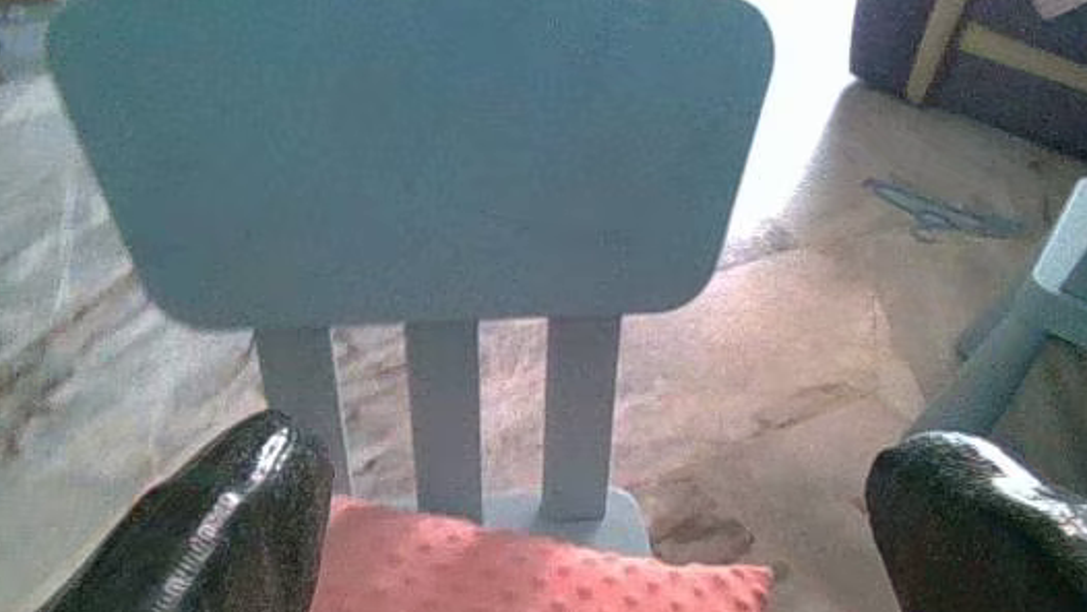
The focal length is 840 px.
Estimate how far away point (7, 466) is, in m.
0.992
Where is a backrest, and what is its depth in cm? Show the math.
Position in the image: (435, 149)
Endpoints: (124, 235), (717, 248)
Apparent span = √((717 − 124)² + (248 − 235)²) = 593 px
Real span ≈ 33.9 cm
Distance from the camera = focal length × real span ÷ apparent span = 840 × 33.9 ÷ 593 = 48.0 cm
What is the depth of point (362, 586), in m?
0.476
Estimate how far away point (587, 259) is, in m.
0.501
